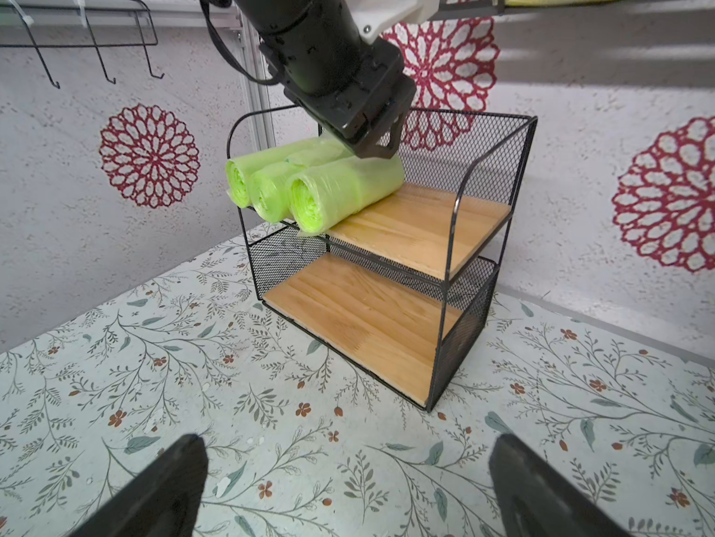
Prompt: If you measured the green roll near <337, 188> with a tape, what would you get along its longest side?
Response: approx. 139 millimetres

Prompt: What is the distance between the camera and the green roll near <337, 188>?
Response: approx. 302 millimetres

